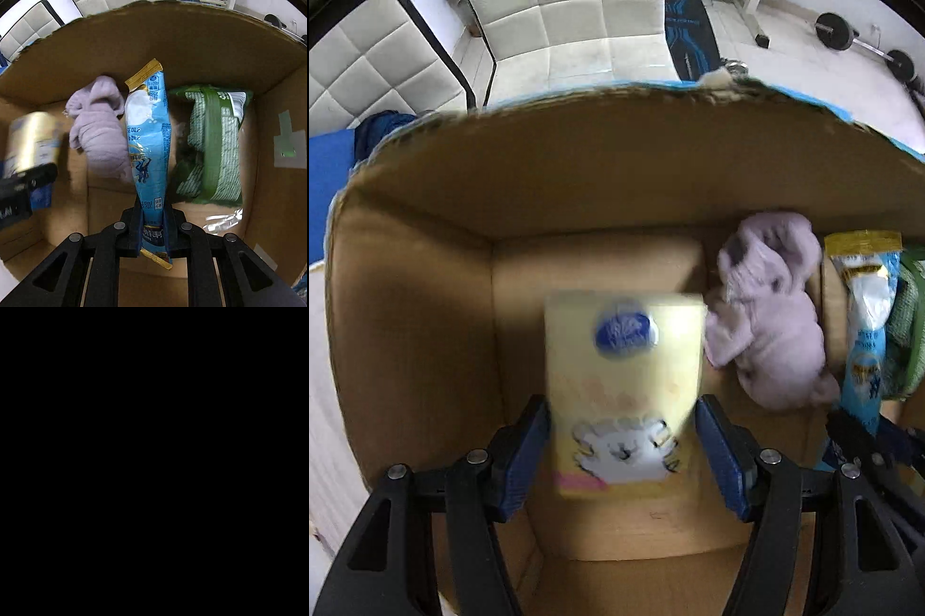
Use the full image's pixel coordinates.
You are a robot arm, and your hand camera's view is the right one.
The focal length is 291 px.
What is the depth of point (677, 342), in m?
0.101
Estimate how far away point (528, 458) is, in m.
0.082
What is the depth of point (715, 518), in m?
0.164
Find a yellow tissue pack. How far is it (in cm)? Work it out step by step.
Pixel: (623, 388)
Edges: (547, 393), (696, 398)
Span in pixels = √((696 - 547)² + (398 - 393)²) = 149 px
True span ≈ 5.6 cm
Distance from the camera = focal length · true span / span in pixels = 291 · 5.6 / 149 = 10.9 cm
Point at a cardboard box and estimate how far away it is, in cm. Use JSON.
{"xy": [572, 180], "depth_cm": 8.0}
